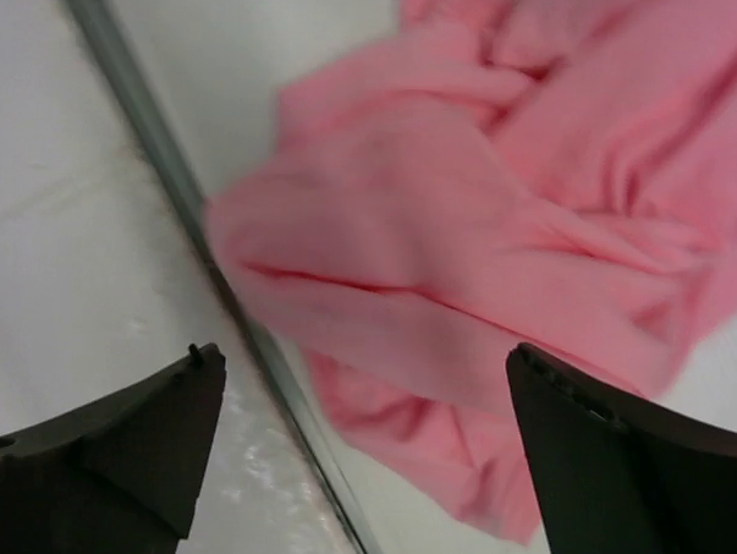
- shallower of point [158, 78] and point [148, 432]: point [148, 432]
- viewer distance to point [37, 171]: 28 centimeters
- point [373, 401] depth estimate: 27 centimeters
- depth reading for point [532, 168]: 24 centimeters
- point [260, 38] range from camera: 27 centimeters
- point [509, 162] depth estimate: 24 centimeters
